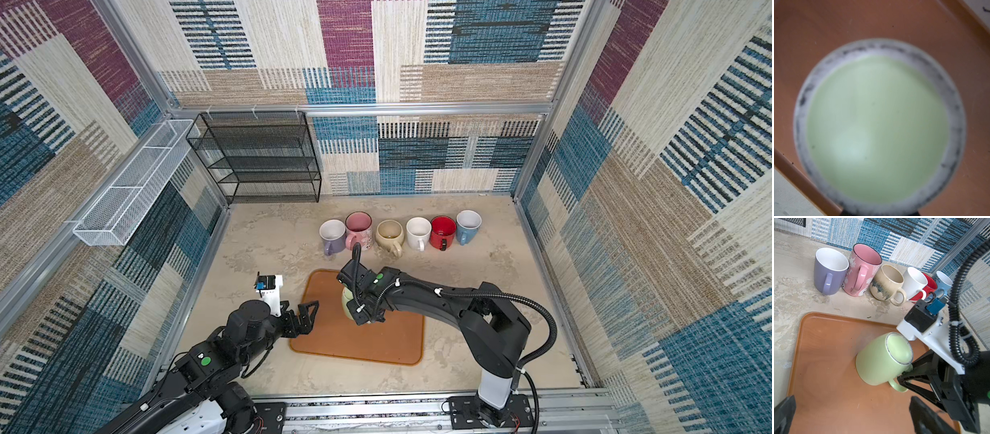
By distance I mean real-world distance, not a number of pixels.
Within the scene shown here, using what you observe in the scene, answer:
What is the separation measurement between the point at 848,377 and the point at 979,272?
0.802m

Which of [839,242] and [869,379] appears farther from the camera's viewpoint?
[839,242]

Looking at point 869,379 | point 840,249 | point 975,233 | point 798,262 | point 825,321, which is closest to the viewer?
point 869,379

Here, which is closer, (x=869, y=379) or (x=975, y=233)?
(x=869, y=379)

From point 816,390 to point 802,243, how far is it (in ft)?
1.515

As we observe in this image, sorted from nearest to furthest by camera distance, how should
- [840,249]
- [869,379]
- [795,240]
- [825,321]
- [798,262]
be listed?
[869,379] < [825,321] < [798,262] < [795,240] < [840,249]

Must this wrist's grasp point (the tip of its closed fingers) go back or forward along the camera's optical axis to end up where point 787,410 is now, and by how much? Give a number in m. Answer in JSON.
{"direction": "back", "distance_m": 0.021}

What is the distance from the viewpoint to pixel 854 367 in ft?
0.880

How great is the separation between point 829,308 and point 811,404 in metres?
0.214

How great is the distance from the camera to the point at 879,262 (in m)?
0.339

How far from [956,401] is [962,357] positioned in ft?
0.160

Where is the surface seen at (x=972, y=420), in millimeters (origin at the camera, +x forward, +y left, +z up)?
(168, -96, -98)

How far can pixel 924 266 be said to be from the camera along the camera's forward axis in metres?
0.829

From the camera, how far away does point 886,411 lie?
0.265 meters

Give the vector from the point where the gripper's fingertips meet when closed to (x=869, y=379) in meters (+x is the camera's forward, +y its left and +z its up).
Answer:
(0.160, 0.005, -0.055)

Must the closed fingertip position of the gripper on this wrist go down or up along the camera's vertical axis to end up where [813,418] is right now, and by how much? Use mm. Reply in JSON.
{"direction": "down", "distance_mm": 97}

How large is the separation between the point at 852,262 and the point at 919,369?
0.898ft

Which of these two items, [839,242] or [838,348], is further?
[839,242]

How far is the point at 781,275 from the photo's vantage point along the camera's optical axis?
0.897 ft

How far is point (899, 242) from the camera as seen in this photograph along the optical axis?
634mm

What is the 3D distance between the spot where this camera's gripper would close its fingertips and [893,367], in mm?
127

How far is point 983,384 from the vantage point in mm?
169

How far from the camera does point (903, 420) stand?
27.8cm

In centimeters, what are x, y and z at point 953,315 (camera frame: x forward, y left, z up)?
(15.6, -7.6, 1.1)

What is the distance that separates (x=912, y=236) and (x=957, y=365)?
651mm

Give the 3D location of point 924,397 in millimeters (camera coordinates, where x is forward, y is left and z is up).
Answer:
(224, -66, -108)

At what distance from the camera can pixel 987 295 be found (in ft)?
2.319
